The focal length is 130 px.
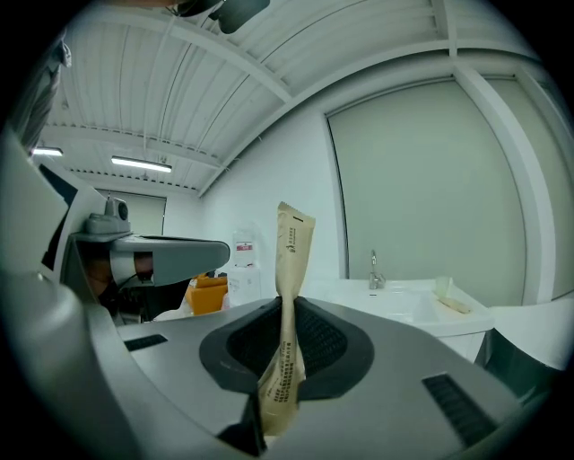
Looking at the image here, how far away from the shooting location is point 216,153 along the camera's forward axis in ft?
7.61

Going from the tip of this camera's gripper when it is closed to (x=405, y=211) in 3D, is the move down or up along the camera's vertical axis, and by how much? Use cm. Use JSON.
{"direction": "up", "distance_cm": 18.3}

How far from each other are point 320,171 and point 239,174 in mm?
1667

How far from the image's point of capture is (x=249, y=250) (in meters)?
1.58

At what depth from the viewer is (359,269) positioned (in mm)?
1001

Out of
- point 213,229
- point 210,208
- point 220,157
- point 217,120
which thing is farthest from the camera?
point 210,208

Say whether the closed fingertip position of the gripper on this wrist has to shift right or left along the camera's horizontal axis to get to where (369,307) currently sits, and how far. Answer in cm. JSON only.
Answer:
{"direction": "right", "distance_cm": 47.3}

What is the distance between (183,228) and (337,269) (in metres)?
4.20

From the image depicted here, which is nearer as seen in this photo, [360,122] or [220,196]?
[360,122]

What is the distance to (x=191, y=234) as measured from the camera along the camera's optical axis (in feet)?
11.53

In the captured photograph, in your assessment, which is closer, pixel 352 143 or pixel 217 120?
pixel 352 143

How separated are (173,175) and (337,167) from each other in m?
3.94

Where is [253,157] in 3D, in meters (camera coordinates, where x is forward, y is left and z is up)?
(1.989, 0.559, 1.142)

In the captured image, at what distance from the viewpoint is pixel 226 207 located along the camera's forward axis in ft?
8.02

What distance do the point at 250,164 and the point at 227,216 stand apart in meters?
1.01

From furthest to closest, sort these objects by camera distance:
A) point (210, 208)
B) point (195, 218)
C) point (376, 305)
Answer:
point (195, 218)
point (210, 208)
point (376, 305)

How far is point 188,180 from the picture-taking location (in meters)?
3.17

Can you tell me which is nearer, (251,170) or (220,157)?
(251,170)

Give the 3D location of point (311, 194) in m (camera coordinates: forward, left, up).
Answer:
(1.199, -0.212, 0.314)

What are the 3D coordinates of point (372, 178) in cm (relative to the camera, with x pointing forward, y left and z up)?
(100.1, -71.3, 42.9)

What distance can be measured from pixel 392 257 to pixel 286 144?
5.316ft

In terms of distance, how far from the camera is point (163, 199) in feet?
10.17

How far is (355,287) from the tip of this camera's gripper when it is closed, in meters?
0.91

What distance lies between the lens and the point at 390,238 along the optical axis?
87.6 centimetres

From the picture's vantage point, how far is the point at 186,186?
11.443ft

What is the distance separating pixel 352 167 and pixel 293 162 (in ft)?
2.02

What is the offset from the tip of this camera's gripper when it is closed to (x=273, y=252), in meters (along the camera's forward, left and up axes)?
(1.353, 0.159, -0.197)
